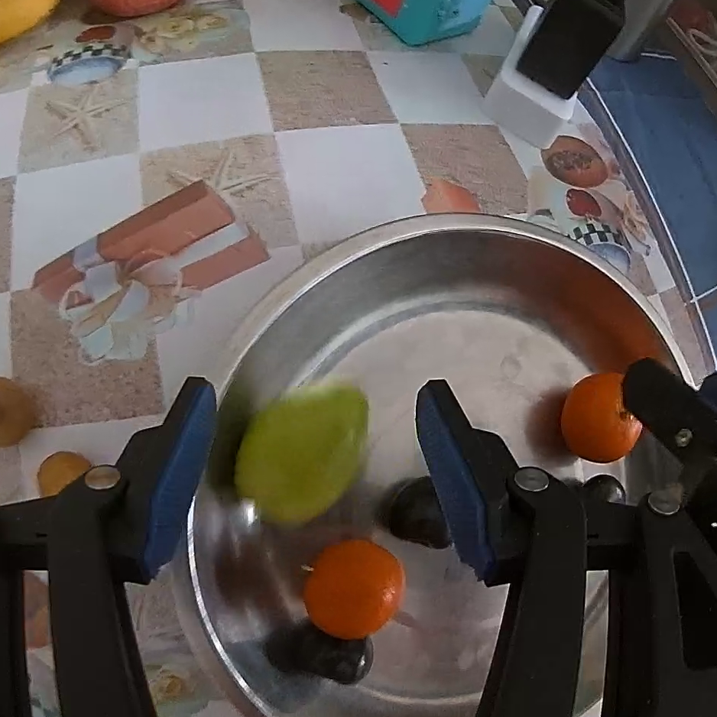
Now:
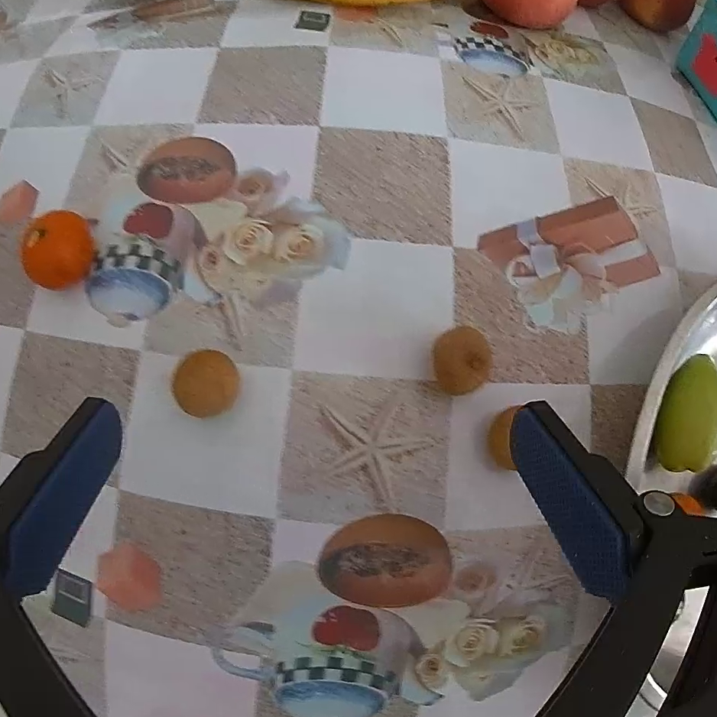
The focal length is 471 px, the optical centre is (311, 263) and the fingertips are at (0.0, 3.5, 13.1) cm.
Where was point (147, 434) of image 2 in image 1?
out of view
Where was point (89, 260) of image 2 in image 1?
out of view
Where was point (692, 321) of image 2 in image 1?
[269, 311]
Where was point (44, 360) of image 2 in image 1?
out of view
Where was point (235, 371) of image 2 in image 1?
out of view
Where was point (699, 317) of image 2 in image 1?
[282, 304]
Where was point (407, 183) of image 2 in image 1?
out of view
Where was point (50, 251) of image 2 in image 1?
out of view
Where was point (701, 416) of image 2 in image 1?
[306, 433]
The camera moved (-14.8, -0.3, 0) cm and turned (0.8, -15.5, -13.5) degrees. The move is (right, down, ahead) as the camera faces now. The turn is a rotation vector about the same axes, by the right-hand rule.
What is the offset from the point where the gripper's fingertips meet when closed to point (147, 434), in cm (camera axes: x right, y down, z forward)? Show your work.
Match in image 1: out of view, so can't triangulate
Depth by eye ≈ 18.0 cm
Right of the camera ≈ -6.9 cm
Down from the camera ≈ 7.2 cm
From the fingertips = (right, down, depth) - fingertips = (-6.9, 7.2, 18.0) - (0.0, 3.5, 13.1) = (-6.9, 3.7, 4.9) cm
Between the fingers? no
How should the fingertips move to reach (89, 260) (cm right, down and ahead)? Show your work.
Match in image 1: out of view, so can't triangulate
Depth by eye ≈ 20.1 cm
Right of the camera ≈ -10.3 cm
Down from the camera ≈ -0.2 cm
From the fingertips = (right, down, depth) - fingertips = (-10.3, -0.2, 20.1) - (0.0, 3.5, 13.1) = (-10.3, -3.7, 7.0) cm
Between the fingers? no
